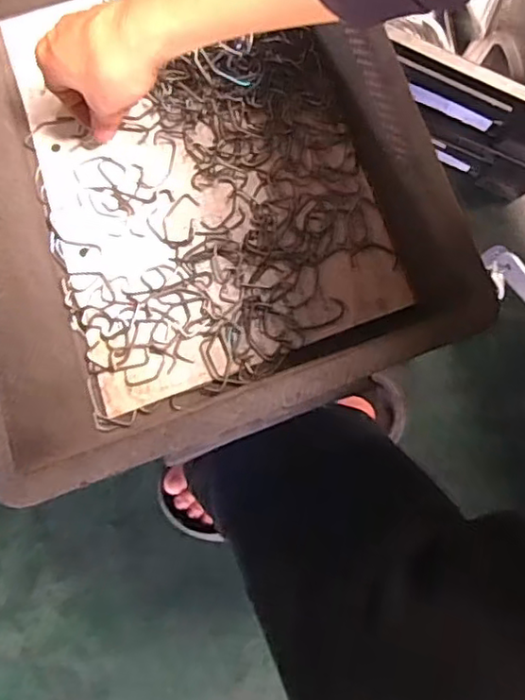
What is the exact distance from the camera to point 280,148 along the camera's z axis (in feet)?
1.360

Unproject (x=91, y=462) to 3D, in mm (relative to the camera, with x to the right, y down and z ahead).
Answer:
(-75, 43, 305)

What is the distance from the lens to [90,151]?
42.2cm

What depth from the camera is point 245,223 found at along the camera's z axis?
41.7cm

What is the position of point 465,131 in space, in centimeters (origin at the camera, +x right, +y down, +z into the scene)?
(19.7, -21.3, 54.7)

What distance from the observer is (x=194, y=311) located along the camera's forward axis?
1.364ft

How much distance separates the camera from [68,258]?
41.6 cm

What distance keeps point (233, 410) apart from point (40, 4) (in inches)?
13.18

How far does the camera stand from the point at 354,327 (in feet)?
1.330

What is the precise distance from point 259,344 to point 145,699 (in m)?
0.428

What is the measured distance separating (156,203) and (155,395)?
12.7 cm

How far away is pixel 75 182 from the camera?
41.7 centimetres

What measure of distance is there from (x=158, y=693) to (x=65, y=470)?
45.6 cm

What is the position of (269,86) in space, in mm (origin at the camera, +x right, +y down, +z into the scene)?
(5, -188, 406)

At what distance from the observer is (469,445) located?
659 mm

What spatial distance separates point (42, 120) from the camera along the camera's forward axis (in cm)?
42.3

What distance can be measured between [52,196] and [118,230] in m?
0.049
